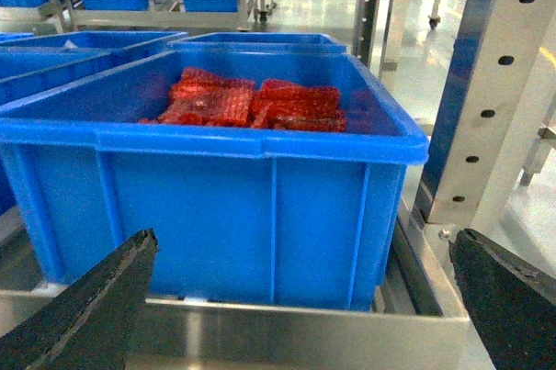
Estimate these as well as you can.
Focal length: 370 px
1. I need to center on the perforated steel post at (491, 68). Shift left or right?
Right, judging by the image.
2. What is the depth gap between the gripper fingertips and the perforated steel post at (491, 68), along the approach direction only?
That'd be 23.3 cm.
